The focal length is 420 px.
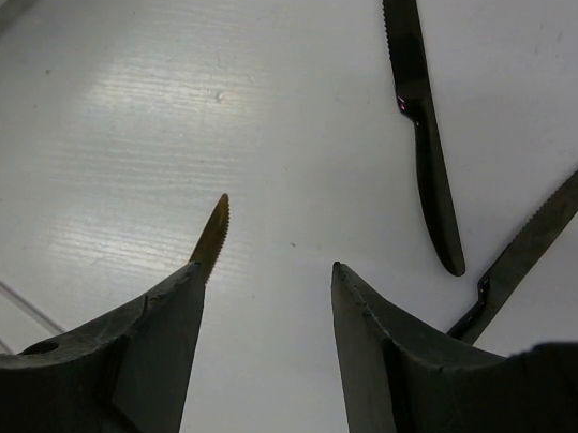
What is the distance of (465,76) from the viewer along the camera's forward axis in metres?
0.241

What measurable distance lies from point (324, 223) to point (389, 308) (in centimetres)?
15.6

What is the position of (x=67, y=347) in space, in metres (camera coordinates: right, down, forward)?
(-0.040, 0.024, 0.075)

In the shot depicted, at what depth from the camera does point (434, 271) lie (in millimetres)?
255

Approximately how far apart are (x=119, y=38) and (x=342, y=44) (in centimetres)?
13.3

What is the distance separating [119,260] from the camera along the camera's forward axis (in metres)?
0.267

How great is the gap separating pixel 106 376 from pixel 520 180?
24.7 cm

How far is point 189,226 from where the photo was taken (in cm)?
26.1

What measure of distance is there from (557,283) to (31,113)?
1.108 ft

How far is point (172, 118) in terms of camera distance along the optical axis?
25.4 centimetres

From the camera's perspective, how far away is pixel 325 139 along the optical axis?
0.820 ft

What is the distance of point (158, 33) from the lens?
0.248 metres

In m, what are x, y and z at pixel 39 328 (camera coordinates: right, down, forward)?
(-0.168, 0.075, 0.276)

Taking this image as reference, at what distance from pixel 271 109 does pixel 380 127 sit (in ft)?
0.211

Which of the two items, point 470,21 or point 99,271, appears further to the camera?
point 99,271

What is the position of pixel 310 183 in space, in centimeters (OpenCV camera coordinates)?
(1.3, -2.0, 25.4)

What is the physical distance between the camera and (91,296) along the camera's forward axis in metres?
0.271

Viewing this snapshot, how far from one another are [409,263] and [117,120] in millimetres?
198

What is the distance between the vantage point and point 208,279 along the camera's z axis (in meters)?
0.265

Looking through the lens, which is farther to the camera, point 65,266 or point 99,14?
point 65,266
